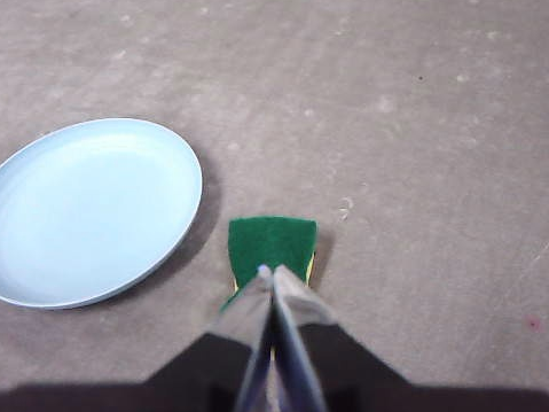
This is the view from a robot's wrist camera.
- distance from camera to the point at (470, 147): 46 centimeters
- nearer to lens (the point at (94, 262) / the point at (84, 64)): the point at (94, 262)
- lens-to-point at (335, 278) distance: 39 centimeters
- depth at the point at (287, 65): 56 centimeters
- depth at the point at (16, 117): 55 centimeters
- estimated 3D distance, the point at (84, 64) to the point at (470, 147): 44 centimeters
